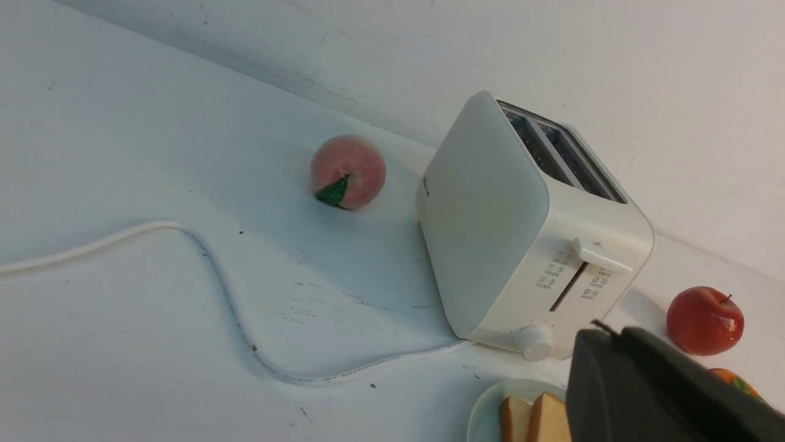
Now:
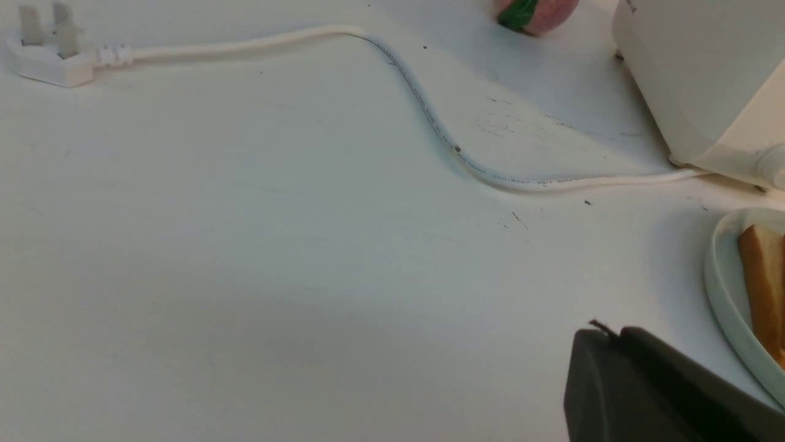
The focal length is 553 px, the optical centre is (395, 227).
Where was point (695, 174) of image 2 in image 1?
[471, 344]
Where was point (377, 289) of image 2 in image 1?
out of view
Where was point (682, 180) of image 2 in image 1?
[459, 350]
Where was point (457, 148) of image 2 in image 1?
[254, 347]
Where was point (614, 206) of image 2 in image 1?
[396, 386]
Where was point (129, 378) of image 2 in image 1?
out of view
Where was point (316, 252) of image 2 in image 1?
out of view
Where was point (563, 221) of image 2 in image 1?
[346, 410]
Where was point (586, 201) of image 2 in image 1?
[372, 384]
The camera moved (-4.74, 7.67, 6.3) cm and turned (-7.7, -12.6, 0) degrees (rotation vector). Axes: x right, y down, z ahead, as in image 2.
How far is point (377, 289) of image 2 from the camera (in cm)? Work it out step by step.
In image 1: out of view, so can't triangulate
Depth ~ 25.0 cm
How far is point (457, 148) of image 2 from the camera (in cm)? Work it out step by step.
In image 1: (254, 347)
Lens distortion: small
Without the rotation = (254, 347) rotated by (7.7, 12.6, 0) degrees = (380, 268)
Shift in y = 268 - 148 = 120 px
Pixels from centre = 268 - 227 = 41 px
Depth = (focal length * move down - pixels from centre * move ahead) / shift = (553 * 7.67 - 41 * 6.3) / 120 = (4241.51 - 258.3) / 120 = 3983.21 / 120 = 33.2 cm
